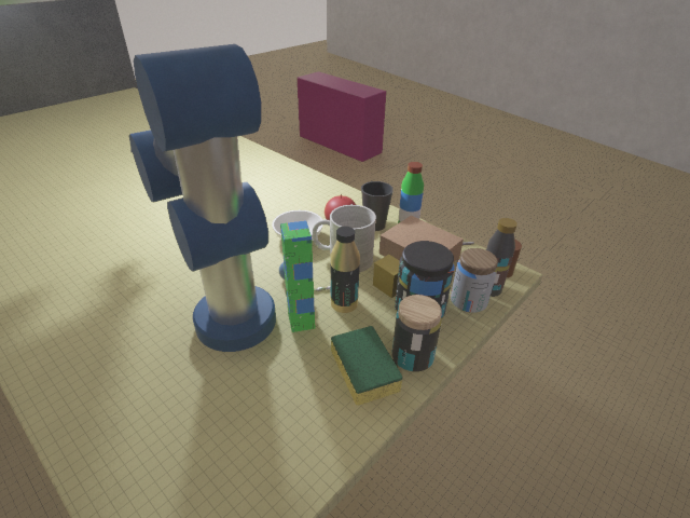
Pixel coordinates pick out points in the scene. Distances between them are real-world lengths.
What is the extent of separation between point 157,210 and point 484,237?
1795 mm

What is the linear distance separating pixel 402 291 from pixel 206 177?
14.27 inches

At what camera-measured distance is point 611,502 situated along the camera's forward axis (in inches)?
51.57

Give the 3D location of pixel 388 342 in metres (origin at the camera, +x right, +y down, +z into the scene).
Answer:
(0.072, 0.137, 0.734)

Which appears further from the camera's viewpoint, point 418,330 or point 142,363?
point 142,363

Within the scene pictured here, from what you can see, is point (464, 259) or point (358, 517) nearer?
point (464, 259)

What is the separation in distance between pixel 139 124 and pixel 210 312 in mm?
1044

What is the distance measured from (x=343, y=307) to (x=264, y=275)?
184 millimetres

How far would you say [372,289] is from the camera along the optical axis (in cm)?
83.8

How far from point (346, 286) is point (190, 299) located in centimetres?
29.1

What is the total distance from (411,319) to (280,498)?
278 mm

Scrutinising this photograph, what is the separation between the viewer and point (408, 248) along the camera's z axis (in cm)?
73.3

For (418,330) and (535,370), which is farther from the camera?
(535,370)

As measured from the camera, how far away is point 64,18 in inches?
60.50

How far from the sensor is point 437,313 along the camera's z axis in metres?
0.64

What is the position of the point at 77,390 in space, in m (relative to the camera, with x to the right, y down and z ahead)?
(-0.392, 0.192, 0.652)

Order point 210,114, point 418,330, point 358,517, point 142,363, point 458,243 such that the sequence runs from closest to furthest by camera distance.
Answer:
point 210,114
point 418,330
point 142,363
point 458,243
point 358,517

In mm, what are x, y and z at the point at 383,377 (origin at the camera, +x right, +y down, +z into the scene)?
(55, 168, 637)

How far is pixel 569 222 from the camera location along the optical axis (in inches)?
99.51

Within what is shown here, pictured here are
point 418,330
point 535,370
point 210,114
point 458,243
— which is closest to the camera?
point 210,114

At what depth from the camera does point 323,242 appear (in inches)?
37.77

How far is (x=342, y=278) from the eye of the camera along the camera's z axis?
2.432 feet

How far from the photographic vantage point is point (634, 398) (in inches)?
62.87
